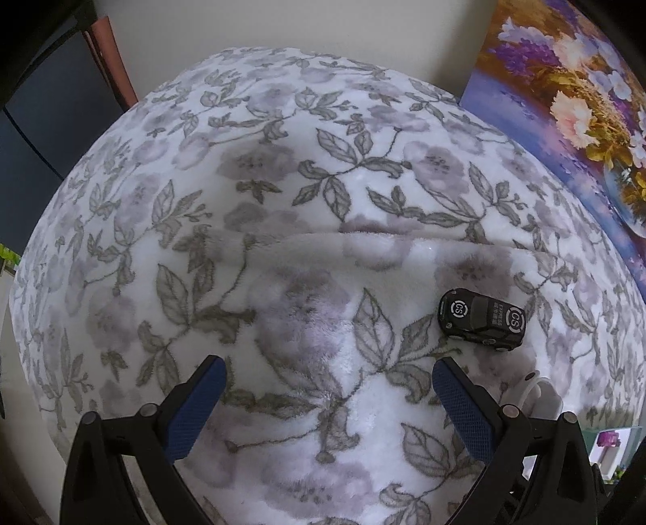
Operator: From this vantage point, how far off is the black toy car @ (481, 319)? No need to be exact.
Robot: Somewhere near 0.13 m.
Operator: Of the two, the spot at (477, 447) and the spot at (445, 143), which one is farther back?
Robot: The spot at (445, 143).
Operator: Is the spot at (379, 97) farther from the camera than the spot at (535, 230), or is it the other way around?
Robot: I'd go with the spot at (379, 97).
